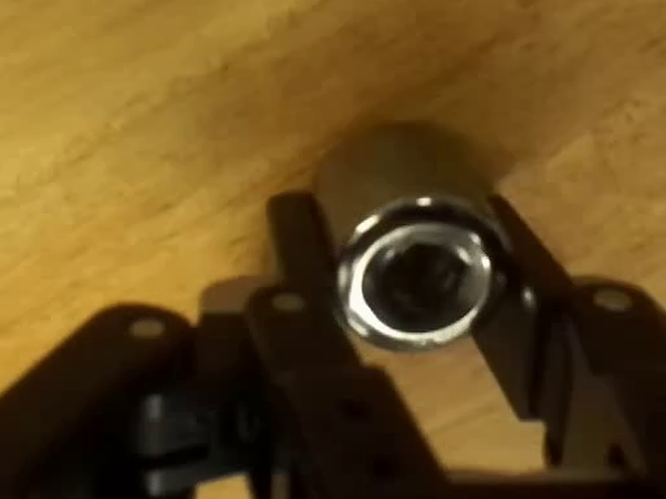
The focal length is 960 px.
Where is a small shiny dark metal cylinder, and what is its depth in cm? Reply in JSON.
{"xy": [404, 188], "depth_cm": 14.6}
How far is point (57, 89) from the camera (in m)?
0.166
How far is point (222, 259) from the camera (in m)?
0.175
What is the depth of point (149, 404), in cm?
10.9
